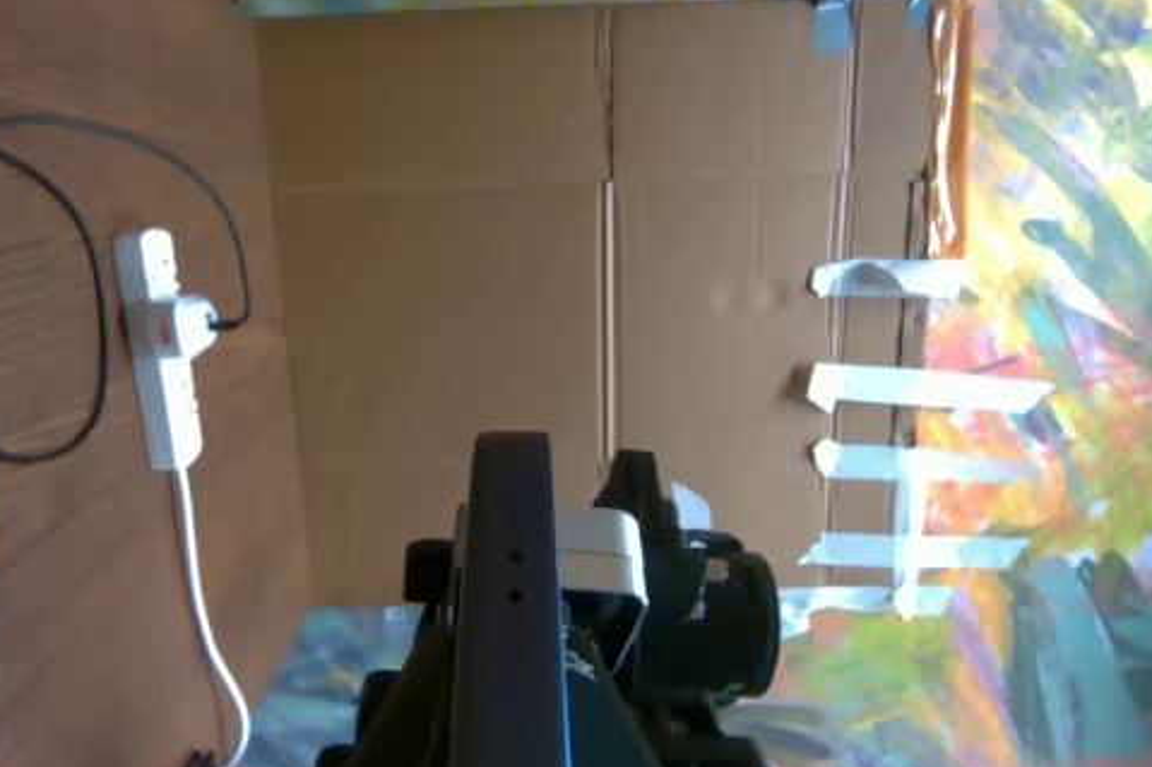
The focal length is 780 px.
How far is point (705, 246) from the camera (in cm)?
101.4
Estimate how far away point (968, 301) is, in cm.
102.5
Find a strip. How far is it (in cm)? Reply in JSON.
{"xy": [893, 385], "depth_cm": 105.3}
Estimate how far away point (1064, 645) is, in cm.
115.3
